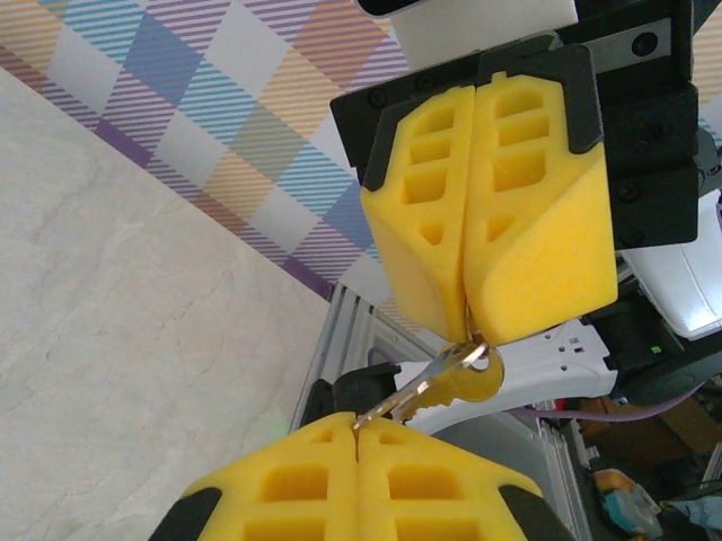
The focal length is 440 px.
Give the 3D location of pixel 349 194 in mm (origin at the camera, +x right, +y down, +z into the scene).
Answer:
(-8, -117, 670)

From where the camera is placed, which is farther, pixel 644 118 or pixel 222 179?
pixel 222 179

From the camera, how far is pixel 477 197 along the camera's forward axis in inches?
3.30

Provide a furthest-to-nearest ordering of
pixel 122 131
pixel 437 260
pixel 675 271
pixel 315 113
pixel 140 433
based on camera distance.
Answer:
pixel 122 131 → pixel 315 113 → pixel 140 433 → pixel 675 271 → pixel 437 260

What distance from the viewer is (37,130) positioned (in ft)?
1.794

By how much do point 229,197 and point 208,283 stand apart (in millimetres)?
189

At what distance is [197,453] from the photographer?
0.423 m

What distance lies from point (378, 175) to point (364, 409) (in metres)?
0.350

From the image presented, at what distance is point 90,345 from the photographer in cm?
42.3

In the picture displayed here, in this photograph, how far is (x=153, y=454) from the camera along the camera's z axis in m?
0.397

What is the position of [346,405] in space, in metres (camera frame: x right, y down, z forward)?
(-0.007, 0.128, 0.426)

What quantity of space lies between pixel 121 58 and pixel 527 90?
0.676 metres

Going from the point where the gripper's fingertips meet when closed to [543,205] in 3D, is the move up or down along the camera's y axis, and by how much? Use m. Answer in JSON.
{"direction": "up", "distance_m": 0.046}

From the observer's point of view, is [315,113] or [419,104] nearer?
[419,104]

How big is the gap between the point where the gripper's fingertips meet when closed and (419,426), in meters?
0.328

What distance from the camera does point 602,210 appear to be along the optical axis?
3.09 inches

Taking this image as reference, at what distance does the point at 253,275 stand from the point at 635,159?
55.3 centimetres

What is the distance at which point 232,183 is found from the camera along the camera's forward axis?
687mm

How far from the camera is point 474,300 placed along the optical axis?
74 mm

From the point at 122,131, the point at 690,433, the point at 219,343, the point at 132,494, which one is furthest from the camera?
the point at 690,433

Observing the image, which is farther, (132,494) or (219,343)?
(219,343)

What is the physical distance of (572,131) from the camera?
8.4 centimetres

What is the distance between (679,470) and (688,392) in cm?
324.6

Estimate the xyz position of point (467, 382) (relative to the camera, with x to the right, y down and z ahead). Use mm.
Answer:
(22, 22, 88)

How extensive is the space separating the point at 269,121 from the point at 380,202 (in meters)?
0.582

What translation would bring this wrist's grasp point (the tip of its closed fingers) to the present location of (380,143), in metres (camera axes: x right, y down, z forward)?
(0.006, -0.067, 0.016)

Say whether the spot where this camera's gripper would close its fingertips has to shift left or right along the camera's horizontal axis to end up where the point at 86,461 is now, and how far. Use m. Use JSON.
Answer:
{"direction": "left", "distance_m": 0.222}
